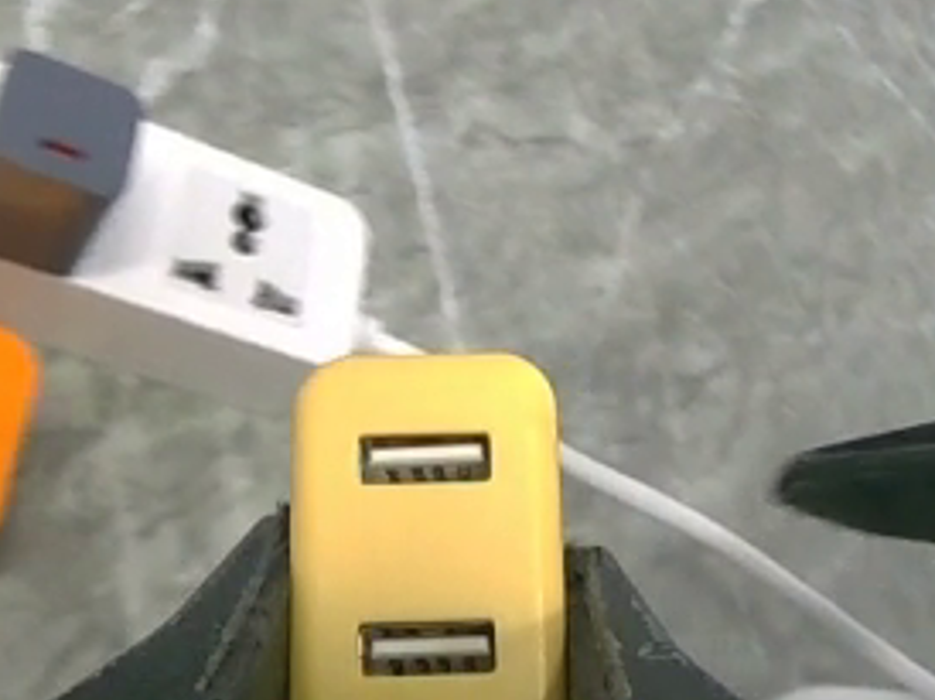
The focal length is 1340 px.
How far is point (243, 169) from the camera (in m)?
0.32
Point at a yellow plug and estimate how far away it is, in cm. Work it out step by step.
Pixel: (424, 602)
Edge pixels: (292, 574), (565, 568)
Apparent size = sqrt((565 - 292)**2 + (574 - 568)**2) = 273 px
True size ~ 2.6 cm
Depth = focal length * true size / apparent size = 1340 * 2.6 / 273 = 12.8 cm
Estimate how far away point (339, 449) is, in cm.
12.6
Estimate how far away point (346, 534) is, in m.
0.12
